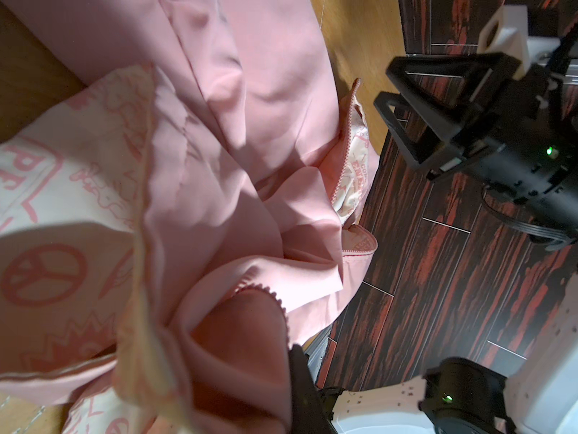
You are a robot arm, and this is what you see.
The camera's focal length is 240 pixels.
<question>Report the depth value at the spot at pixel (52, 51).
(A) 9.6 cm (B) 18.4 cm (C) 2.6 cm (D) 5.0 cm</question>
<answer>(A) 9.6 cm</answer>
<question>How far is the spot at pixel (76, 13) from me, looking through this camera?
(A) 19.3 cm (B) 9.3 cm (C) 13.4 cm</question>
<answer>(B) 9.3 cm</answer>
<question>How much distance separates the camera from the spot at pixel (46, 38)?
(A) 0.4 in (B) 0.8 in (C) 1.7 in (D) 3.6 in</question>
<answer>(D) 3.6 in</answer>
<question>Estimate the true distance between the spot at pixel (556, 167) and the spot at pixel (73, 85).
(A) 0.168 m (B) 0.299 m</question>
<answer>(B) 0.299 m</answer>
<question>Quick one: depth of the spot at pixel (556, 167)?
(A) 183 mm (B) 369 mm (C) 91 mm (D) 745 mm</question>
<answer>(A) 183 mm</answer>
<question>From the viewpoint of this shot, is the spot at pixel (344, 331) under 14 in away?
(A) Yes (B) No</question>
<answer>(B) No</answer>
